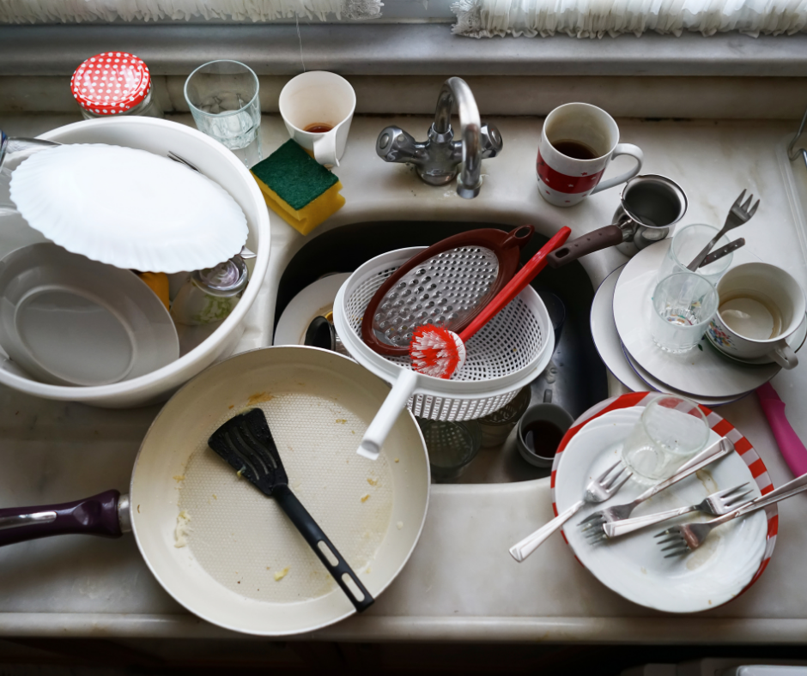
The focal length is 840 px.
less depth (the white dinner plate at 129,208 vs the white perforated basket at 479,371): the white dinner plate
lens-to-black spatula at 273,482 distance: 875 mm
sensor-to-fork at 704,507 distance: 841 mm
